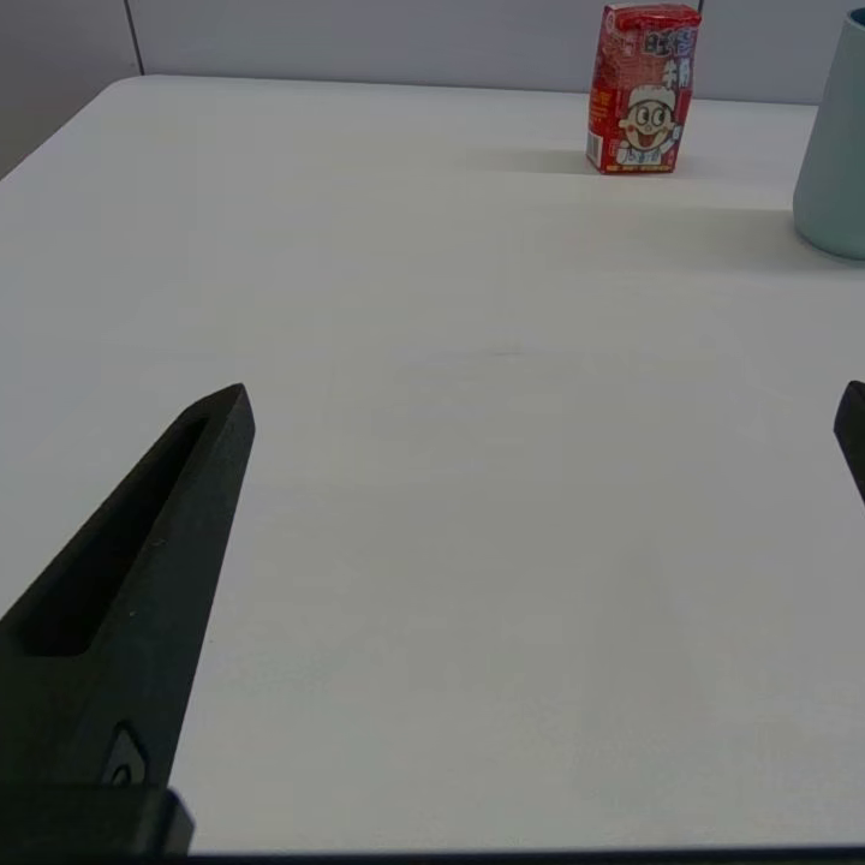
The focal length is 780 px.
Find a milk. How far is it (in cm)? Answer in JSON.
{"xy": [640, 88], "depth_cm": 43.5}
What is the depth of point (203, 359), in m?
0.308
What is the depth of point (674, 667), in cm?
21.1
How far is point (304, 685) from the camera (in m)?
0.202
